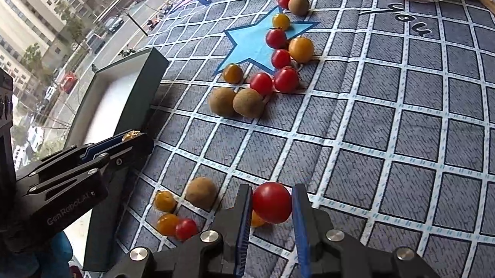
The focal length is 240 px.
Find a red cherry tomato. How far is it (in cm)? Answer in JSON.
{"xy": [271, 202], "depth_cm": 11.1}
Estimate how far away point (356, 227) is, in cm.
13.5
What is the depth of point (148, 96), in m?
0.258
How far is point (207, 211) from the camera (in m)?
0.183
